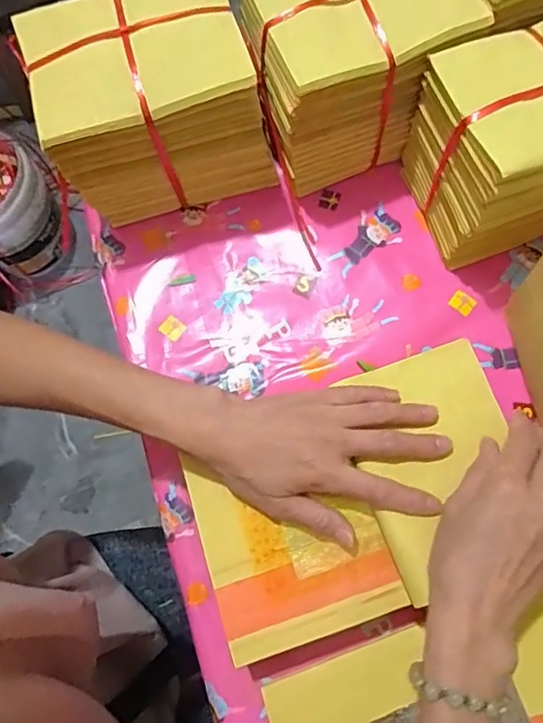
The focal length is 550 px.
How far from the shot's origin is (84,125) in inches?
15.43

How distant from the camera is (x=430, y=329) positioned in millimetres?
470

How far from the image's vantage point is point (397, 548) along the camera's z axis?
0.378 metres

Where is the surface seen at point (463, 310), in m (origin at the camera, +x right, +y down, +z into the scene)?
(0.171, -0.046, 0.470)

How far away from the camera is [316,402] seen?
0.393 m

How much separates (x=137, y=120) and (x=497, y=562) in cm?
37.8

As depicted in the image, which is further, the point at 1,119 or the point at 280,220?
the point at 1,119

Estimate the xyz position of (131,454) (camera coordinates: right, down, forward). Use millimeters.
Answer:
(-305, 202, 1241)

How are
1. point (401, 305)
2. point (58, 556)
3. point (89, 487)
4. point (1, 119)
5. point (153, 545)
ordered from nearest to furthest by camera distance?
point (401, 305), point (58, 556), point (153, 545), point (89, 487), point (1, 119)

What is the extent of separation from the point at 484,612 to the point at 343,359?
9.05 inches

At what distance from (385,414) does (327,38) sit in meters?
0.294

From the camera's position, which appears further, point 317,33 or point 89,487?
point 89,487

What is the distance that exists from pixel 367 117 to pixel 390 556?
1.128 feet

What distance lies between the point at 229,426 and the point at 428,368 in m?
0.154

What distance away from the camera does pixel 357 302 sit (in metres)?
0.483

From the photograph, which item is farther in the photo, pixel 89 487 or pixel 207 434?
pixel 89 487

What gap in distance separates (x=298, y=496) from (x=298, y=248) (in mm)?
230

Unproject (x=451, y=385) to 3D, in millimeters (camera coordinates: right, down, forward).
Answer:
(134, 17, 396)

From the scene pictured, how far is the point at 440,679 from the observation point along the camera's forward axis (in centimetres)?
29.2

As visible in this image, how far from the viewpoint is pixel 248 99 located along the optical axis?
397 mm

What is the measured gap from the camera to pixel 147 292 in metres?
0.504

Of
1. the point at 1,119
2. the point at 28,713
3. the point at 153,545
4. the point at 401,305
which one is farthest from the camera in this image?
the point at 1,119

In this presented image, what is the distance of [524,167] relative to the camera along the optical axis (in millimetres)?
355
